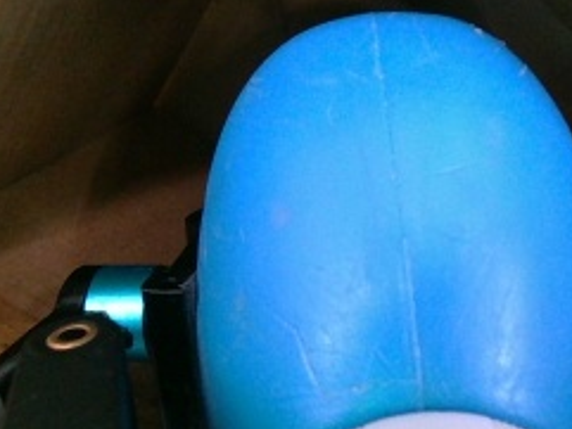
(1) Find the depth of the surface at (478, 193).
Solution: Approx. 6.5 cm
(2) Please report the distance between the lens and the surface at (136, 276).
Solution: Approx. 8.7 cm
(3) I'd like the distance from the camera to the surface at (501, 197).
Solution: Approx. 6.5 cm
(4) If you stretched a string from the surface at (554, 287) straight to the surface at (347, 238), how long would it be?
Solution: Approx. 2.7 cm
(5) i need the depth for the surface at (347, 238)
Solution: Approx. 6.6 cm
